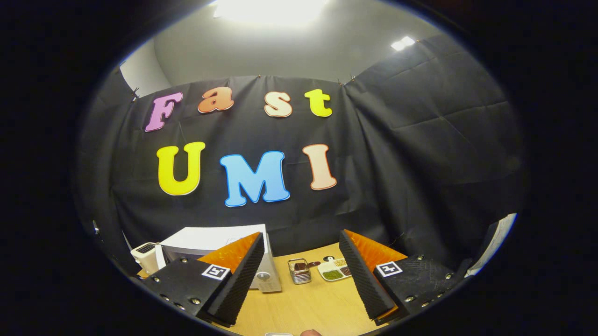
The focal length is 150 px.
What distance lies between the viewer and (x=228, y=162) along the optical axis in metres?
0.71

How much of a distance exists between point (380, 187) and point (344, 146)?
37.4 centimetres

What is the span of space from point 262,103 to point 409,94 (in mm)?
860

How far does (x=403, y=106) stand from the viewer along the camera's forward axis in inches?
23.46

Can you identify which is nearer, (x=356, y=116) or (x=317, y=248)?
(x=317, y=248)

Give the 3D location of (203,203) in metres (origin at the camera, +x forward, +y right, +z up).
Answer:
(0.626, -0.487, -0.184)

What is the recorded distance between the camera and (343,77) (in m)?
1.08

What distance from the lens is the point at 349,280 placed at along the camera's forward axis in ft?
1.28

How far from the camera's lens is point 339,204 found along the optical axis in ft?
2.84

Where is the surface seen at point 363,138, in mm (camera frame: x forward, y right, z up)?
(921, 424, 250)

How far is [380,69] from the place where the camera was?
651 millimetres

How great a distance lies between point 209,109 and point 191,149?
289 mm

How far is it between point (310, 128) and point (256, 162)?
0.42 m

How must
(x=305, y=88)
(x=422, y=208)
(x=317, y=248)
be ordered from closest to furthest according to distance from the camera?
1. (x=422, y=208)
2. (x=317, y=248)
3. (x=305, y=88)

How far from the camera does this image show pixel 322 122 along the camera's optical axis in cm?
93.3

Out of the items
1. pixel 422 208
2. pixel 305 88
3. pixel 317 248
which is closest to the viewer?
pixel 422 208

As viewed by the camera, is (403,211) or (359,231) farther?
(359,231)

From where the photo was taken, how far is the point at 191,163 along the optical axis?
0.63 metres

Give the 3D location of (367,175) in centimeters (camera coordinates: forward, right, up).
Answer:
(88.1, 42.3, -3.3)

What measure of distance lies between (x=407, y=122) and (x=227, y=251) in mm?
881

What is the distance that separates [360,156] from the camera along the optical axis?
907 millimetres

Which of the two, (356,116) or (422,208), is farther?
(356,116)

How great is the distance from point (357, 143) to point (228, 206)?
2.886 feet
